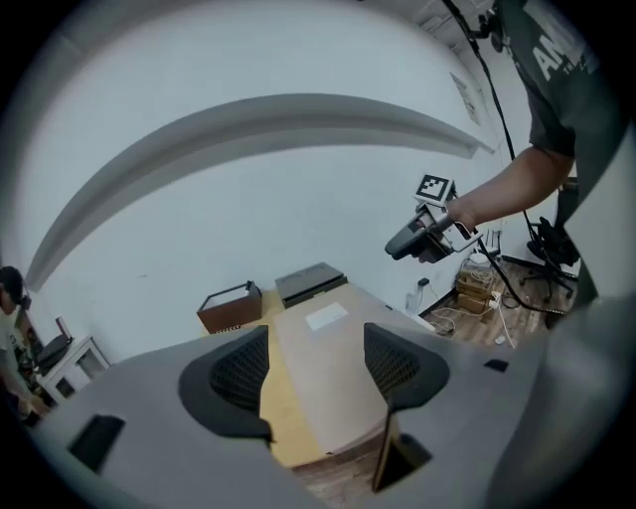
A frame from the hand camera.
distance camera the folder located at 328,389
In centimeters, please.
17.6 centimeters.
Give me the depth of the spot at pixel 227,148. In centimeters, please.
49.2 centimeters.
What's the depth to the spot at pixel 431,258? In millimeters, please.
283 millimeters.
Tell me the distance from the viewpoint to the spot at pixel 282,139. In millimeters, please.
554 millimeters.
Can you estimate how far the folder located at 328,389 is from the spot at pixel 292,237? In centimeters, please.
57.1 centimeters.
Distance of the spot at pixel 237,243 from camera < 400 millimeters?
Nope.
